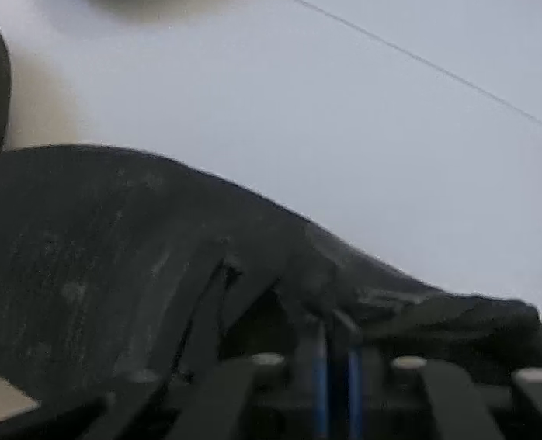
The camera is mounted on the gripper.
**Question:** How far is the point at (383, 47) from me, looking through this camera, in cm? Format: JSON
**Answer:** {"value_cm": 32.4}

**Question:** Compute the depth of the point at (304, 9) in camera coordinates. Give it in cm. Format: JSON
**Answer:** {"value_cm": 30.9}

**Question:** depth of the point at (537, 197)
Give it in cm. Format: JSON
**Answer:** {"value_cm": 35.3}

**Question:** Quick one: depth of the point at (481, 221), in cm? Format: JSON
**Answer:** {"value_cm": 33.2}

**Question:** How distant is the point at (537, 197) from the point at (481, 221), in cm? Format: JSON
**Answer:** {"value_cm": 5.6}

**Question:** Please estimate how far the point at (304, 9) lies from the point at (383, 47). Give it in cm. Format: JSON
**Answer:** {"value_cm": 5.3}

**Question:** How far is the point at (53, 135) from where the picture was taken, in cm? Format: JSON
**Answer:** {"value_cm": 25.2}

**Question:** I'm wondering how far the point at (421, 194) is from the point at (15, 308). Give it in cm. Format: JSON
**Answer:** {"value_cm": 23.0}

